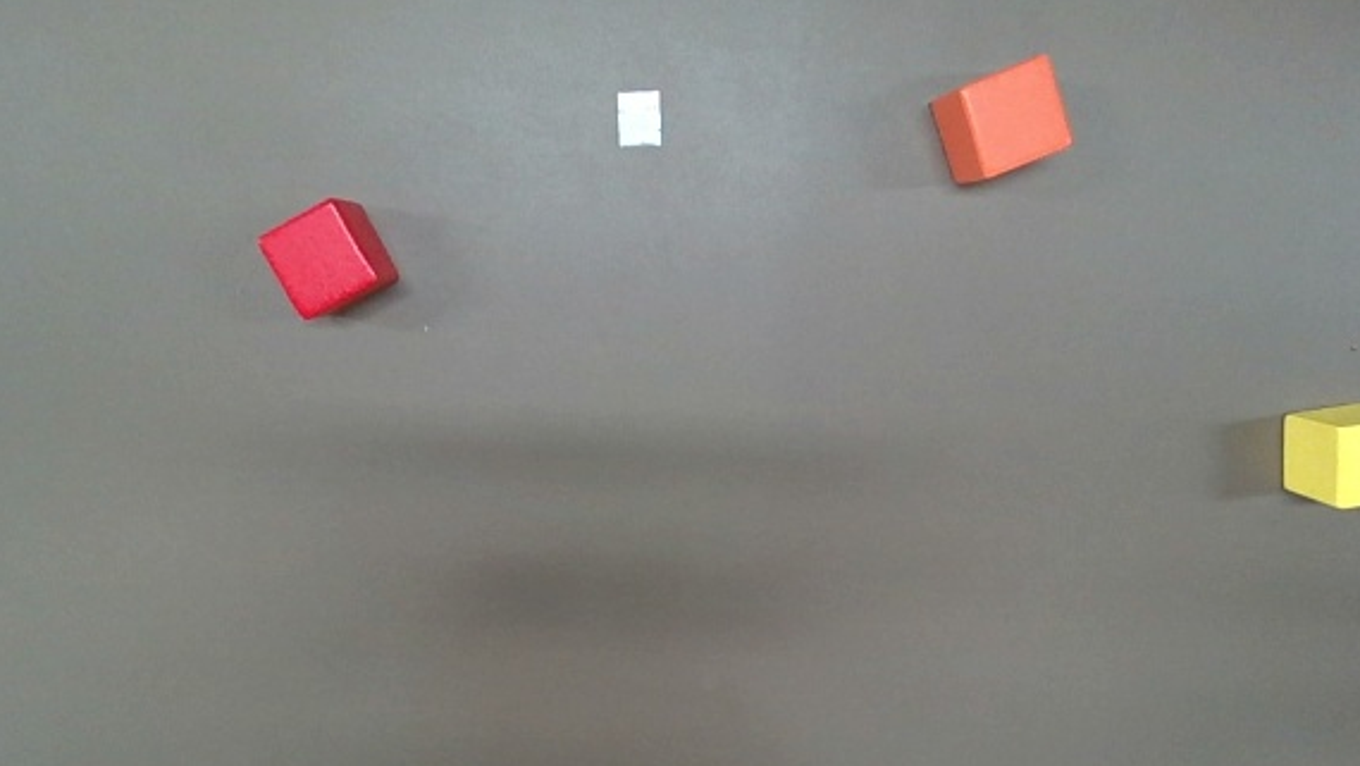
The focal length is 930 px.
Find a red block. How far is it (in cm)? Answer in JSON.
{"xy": [330, 256], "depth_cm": 48.2}
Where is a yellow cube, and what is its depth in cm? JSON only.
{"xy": [1337, 447], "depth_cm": 52.7}
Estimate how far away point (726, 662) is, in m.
0.593
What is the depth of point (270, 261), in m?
0.485
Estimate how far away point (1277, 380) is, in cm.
55.9
